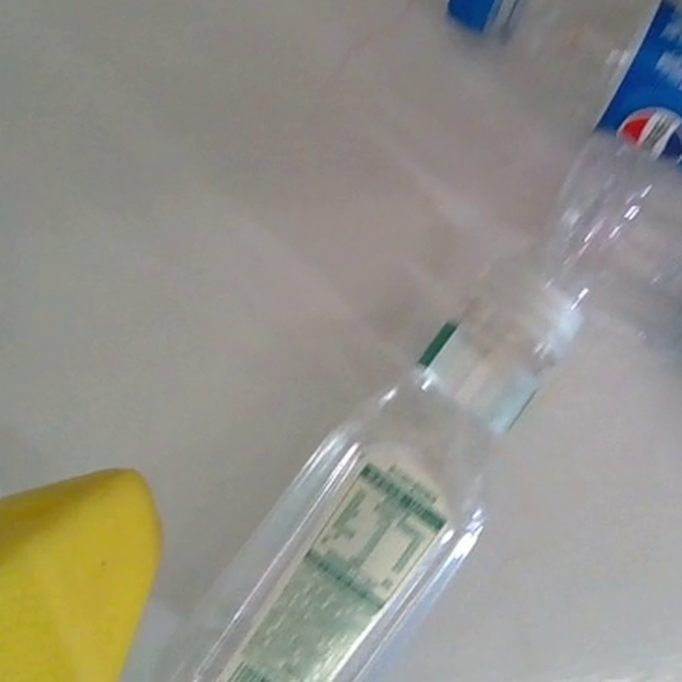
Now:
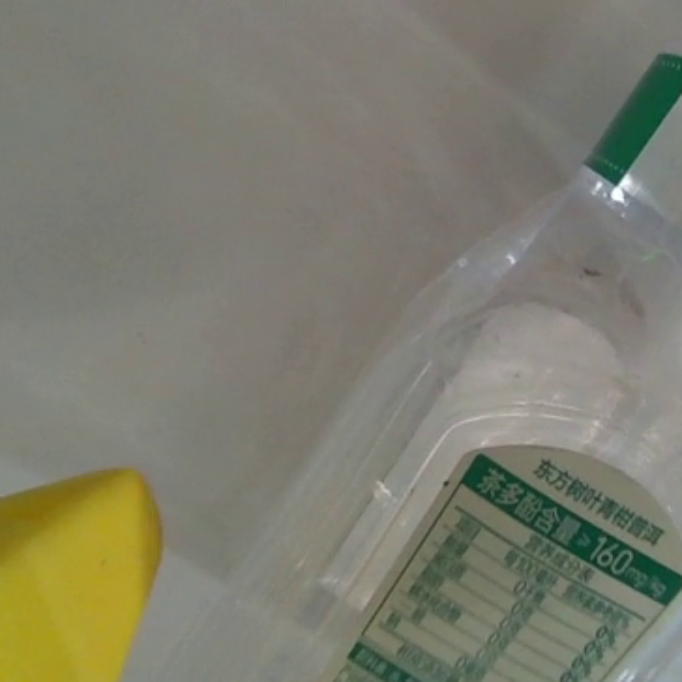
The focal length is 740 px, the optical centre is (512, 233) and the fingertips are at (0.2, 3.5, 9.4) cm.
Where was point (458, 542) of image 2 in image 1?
[355, 501]
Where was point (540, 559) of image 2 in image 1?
[387, 509]
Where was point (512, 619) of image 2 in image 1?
[375, 537]
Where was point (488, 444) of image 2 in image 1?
[371, 460]
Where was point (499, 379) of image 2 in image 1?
[376, 440]
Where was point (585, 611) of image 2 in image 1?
[405, 534]
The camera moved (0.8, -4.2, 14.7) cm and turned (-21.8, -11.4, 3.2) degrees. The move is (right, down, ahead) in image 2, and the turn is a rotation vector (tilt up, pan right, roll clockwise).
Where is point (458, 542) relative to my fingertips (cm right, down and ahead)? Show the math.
Match in image 1: (355, 501)
Lens distortion: small
Corrected for the turn = (355, 501) rotated by (21.8, 11.4, -3.2) degrees = (517, 209)
Shift in y = 209 - 542 = -333 px
Pixels from centre = 209 - 233 = -24 px
Depth = (focal length × move down - pixels from centre × move ahead) / shift = (740 × (-4.2) - (-24) × 14.7) / (-333) = (-3108 - (-352.8)) / (-333) = -2755.2 / (-333) = 8.3 cm
Right of the camera = (x - centre x) × depth / focal length = (458 - 512) × 8.3 / 740 = -0.6 cm
Down from the camera = (y - centre y) × depth / focal length = (542 - 233) × 8.3 / 740 = 3.5 cm
From the fingertips = (right, down, depth) - fingertips = (-0.6, 3.5, 8.3) - (0.2, 3.5, 9.4) = (-0.8, 0.0, -1.1) cm
Between the fingers? yes
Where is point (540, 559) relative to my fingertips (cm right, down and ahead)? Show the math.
Match in image 1: (387, 509)
Lens distortion: small
Corrected for the turn = (387, 509) rotated by (21.8, 11.4, -3.2) degrees = (547, 216)
Shift in y = 216 - 559 = -343 px
Pixels from centre = 216 - 233 = -17 px
Depth = (focal length × move down - pixels from centre × move ahead) / shift = (740 × (-4.2) - (-17) × 14.7) / (-343) = (-3108 - (-249.9)) / (-343) = -2858.1 / (-343) = 8.3 cm
Right of the camera = (x - centre x) × depth / focal length = (540 - 512) × 8.3 / 740 = 0.3 cm
Down from the camera = (y - centre y) × depth / focal length = (559 - 233) × 8.3 / 740 = 3.7 cm
From the fingertips = (right, down, depth) - fingertips = (0.3, 3.7, 8.3) - (0.2, 3.5, 9.4) = (0.1, 0.2, -1.1) cm
Between the fingers? yes
